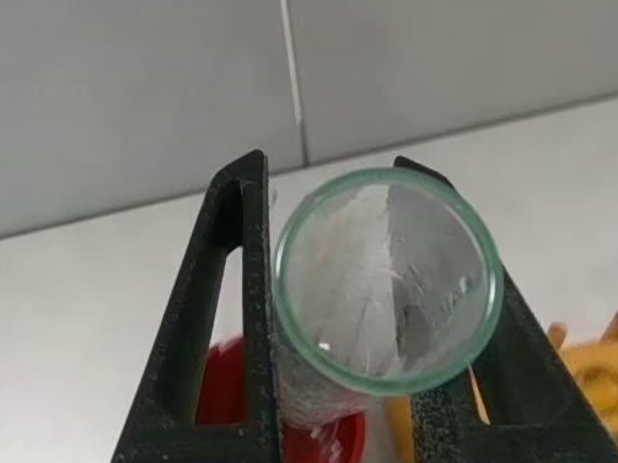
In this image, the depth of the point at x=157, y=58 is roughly 15.7 in.
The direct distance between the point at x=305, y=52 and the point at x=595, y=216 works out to 7.6 in.
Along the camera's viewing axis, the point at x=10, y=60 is 14.9 in out.
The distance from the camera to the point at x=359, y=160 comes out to 19.7 in.
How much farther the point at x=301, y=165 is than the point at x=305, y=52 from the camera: 3.2 in.
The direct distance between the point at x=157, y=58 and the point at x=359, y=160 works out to 6.1 in.
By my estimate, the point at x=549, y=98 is 19.6 in from the camera.
